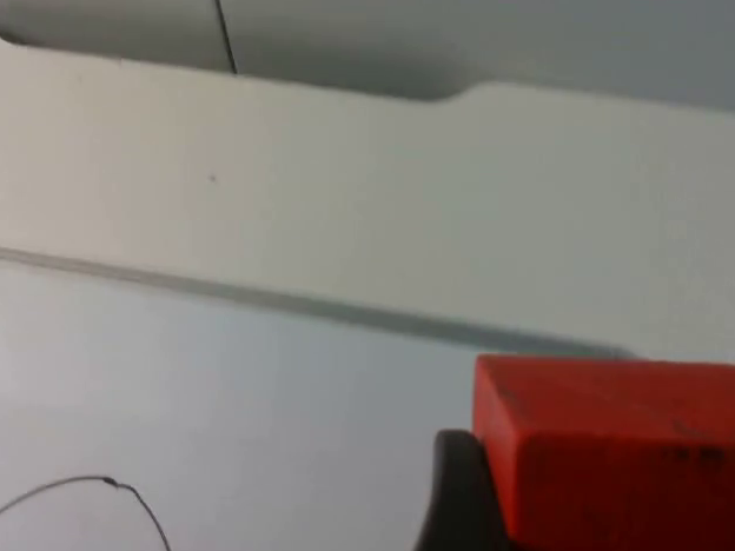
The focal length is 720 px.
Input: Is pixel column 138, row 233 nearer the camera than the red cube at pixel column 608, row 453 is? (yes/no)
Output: No
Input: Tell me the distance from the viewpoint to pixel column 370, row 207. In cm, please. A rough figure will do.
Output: Close to 51 centimetres.
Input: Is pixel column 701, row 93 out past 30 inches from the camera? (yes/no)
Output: No
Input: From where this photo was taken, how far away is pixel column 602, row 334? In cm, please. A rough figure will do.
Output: Looks like 46 centimetres.
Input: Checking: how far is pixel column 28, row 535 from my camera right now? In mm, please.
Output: About 399 millimetres from the camera.
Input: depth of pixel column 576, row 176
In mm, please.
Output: About 528 millimetres from the camera.
